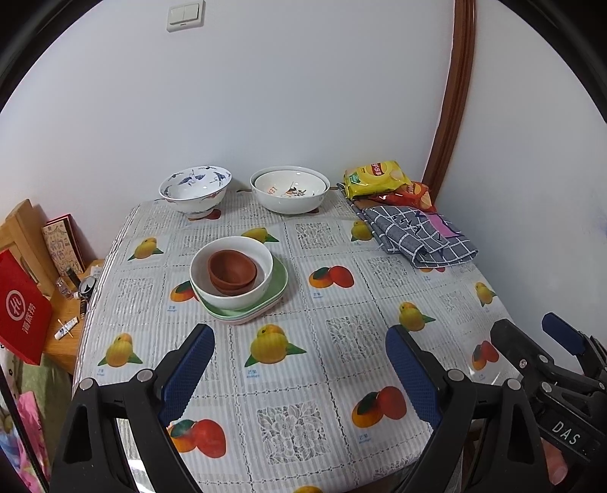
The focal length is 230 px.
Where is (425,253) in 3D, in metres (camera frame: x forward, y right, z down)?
(0.469, 0.280, -0.023)

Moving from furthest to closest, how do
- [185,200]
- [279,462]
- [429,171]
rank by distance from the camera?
1. [429,171]
2. [185,200]
3. [279,462]

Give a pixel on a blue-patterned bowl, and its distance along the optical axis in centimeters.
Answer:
[195,189], 55.7 centimeters

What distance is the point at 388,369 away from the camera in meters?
0.30

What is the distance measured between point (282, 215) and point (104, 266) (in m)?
0.44

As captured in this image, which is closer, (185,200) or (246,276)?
(246,276)

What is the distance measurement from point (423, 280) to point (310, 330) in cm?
26.8

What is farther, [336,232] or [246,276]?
[336,232]

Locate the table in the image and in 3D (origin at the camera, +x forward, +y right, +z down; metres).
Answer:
[341,303], at (0.385, 0.069, 0.066)

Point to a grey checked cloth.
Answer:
(417,233)

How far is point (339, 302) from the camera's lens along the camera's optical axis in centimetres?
38.6

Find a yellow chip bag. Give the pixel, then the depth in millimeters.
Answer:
[375, 178], 585 millimeters

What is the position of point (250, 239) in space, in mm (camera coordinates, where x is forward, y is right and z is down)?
(362, -78, -38)

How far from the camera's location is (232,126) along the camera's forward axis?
513 millimetres

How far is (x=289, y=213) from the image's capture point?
0.53m

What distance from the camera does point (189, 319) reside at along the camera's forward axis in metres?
0.33

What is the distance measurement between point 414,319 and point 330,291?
6.34 inches

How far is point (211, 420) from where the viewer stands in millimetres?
230

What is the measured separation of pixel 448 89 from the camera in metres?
0.49

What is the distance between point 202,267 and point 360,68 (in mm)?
636

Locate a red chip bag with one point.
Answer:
(411, 195)

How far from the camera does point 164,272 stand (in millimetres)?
388

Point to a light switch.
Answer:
[189, 14]
